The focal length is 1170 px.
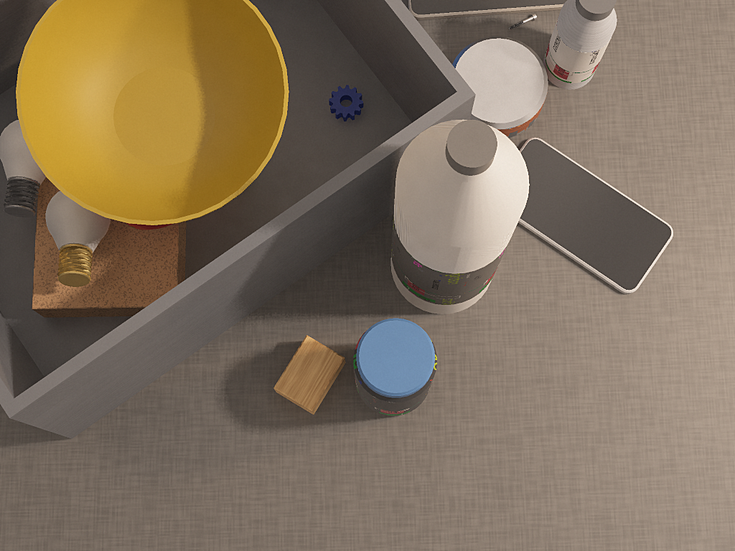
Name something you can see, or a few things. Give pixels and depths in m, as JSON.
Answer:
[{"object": "bulb", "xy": [19, 173], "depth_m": 0.940}, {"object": "bowl", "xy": [152, 104], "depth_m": 0.901}]

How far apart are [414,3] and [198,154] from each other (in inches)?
10.60

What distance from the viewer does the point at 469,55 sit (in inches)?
39.47

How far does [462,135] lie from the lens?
0.696 meters

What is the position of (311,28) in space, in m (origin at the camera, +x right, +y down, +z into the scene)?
(-0.050, -0.220, 1.043)

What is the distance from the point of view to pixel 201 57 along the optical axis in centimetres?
90.3

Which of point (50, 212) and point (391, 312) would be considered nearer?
point (50, 212)

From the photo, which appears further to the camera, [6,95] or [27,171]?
[6,95]

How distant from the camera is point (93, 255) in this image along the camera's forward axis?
0.959m

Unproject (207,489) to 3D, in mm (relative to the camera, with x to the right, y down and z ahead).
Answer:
(-131, 175, 958)

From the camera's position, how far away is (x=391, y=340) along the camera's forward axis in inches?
33.79

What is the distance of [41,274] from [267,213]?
0.636 ft

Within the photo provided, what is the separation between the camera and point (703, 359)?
3.213 ft

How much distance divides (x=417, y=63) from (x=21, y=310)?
0.393 meters

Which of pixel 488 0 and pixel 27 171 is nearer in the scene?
pixel 27 171

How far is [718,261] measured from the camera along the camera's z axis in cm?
99.8

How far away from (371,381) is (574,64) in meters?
0.331

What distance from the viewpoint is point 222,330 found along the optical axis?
97.7 centimetres
